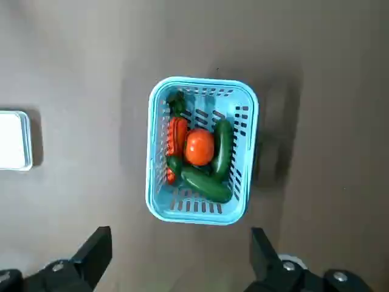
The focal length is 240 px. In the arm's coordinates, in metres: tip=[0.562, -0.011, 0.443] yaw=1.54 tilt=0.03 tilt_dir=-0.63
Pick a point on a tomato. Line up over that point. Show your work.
Tomato: at (200, 148)
Spot straight below the gripper: (195, 148)
Offset right in the image ≈ 0.011 m
Offset up in the image ≈ 0.001 m
Image right, in the arm's axes = (cos(yaw), sin(yaw)) = (cos(1.54), sin(1.54)) = (0.031, 1.000)
Image up, in the arm's axes = (-sin(yaw), cos(yaw)) = (-1.000, 0.031)
Move = offset right × image right + offset up × image up = 0.011 × (0.031, 1.000) + 0.001 × (-1.000, 0.031) = (-0.001, 0.011) m
New position = tip + move = (0.562, -0.011) + (-0.001, 0.011) = (0.561, 0.000) m
Length of the move = √((-0.001)² + 0.011²) = 0.011 m
Lined up before moving (within 0.02 m)? 0.011 < 0.02, so yes
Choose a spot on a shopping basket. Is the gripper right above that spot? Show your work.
Shopping basket: at (246, 153)
Spot straight below the gripper: (195, 148)
Offset right in the image ≈ 0.098 m
Offset up in the image ≈ 0.002 m
Image right, in the arm's axes = (cos(yaw), sin(yaw)) = (cos(1.54), sin(1.54)) = (0.031, 1.000)
Image up, in the arm's axes = (-sin(yaw), cos(yaw)) = (-1.000, 0.031)
Move = offset right × image right + offset up × image up = 0.098 × (0.031, 1.000) + 0.002 × (-1.000, 0.031) = (0.001, 0.098) m
New position = tip + move = (0.562, -0.011) + (0.001, 0.098) = (0.563, 0.087) m
Length of the move = √(0.001² + 0.098²) = 0.098 m
Lined up (within 0.02 m)? 0.098 ≥ 0.02, so no
